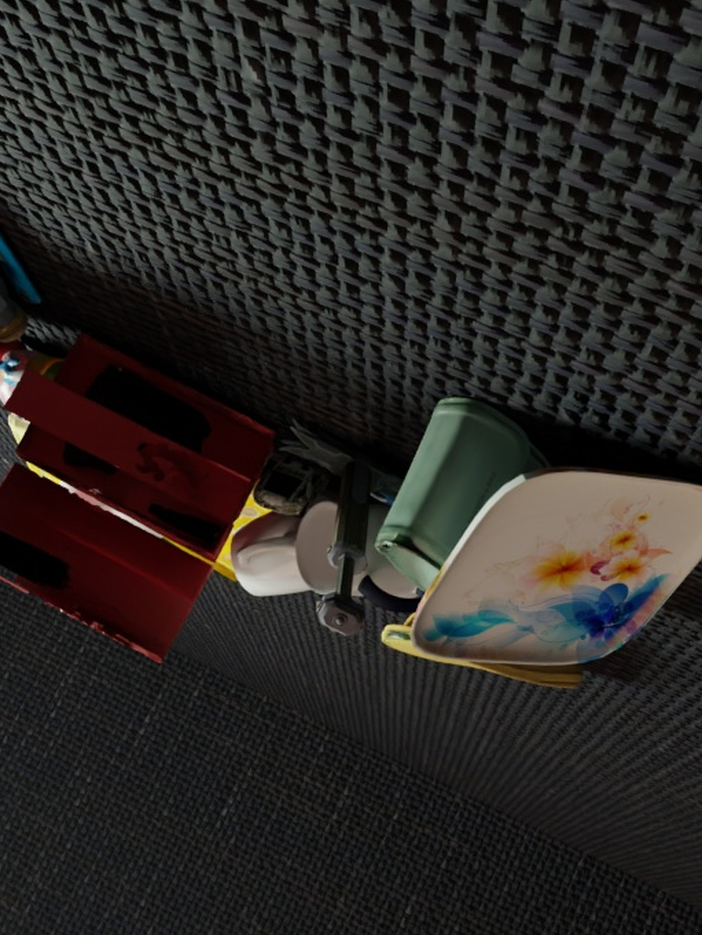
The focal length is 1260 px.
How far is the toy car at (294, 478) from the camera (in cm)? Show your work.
Endpoints: (265, 466), (328, 496)
Actual span ≈ 6.1 cm
Span in the image = √((328 − 265)² + (496 − 466)²) = 70 px
Depth = focal length × actual span ÷ span in the image = 1260 × 6.1 ÷ 70 = 109.8 cm
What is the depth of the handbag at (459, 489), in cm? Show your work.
Endpoints: (508, 418), (379, 553)
Actual span ≈ 13.2 cm
Span in the image = √((508 − 379)² + (553 − 418)²) = 187 px
Depth = focal length × actual span ÷ span in the image = 1260 × 13.2 ÷ 187 = 88.9 cm
